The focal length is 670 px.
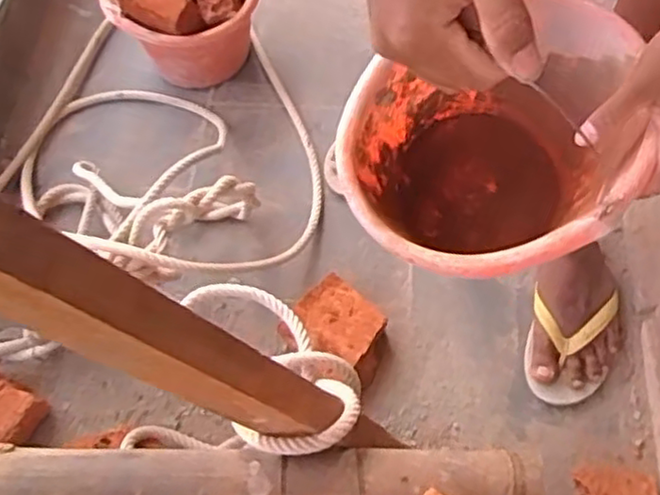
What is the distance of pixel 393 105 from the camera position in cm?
57.0

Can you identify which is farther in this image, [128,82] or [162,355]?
[128,82]

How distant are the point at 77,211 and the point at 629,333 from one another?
77.2 centimetres

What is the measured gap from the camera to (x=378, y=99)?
20.94 inches

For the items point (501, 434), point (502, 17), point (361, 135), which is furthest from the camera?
point (501, 434)

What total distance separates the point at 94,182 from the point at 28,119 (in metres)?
0.243

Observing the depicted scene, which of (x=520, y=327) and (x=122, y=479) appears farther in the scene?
(x=520, y=327)

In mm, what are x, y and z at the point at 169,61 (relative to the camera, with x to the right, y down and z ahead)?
(-252, -293, 1051)

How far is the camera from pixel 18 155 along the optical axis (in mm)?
1017

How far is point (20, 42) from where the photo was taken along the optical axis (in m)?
1.071

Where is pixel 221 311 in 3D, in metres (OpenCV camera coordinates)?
(-0.141, 0.083, 0.893)

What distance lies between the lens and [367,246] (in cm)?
92.5

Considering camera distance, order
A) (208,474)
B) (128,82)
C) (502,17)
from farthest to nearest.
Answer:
(128,82) > (208,474) > (502,17)

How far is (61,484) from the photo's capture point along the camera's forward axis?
2.024ft

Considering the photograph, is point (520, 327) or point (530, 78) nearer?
point (530, 78)

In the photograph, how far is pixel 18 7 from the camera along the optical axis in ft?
3.509

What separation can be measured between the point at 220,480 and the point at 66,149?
2.086ft

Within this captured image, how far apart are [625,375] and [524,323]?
0.132 meters

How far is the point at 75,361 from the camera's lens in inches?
34.54

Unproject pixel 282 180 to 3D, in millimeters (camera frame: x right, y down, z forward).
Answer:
(-69, -101, 993)

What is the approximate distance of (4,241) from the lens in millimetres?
351

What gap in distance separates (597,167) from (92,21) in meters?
0.942

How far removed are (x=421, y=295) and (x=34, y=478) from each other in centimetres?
49.0
